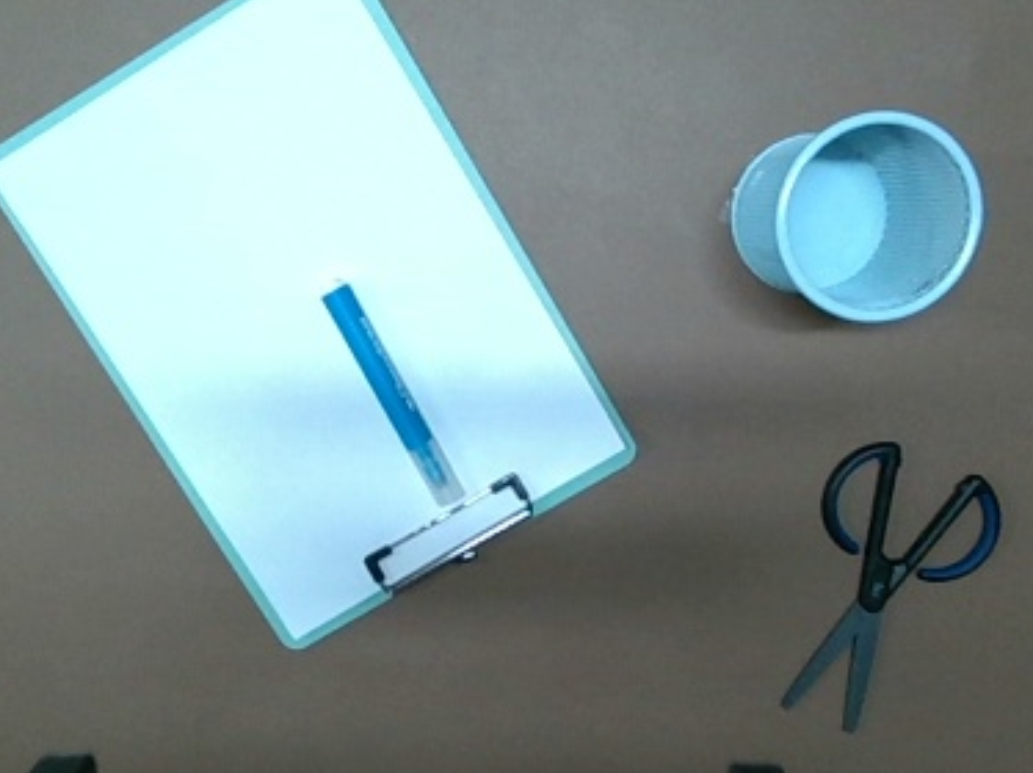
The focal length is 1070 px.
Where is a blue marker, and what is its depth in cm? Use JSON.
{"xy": [390, 390], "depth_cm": 55.7}
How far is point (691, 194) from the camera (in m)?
0.553
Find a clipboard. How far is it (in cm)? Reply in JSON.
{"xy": [274, 155], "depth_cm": 54.9}
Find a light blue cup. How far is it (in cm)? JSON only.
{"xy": [857, 216], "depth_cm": 54.8}
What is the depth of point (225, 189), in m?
0.551
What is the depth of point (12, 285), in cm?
56.1
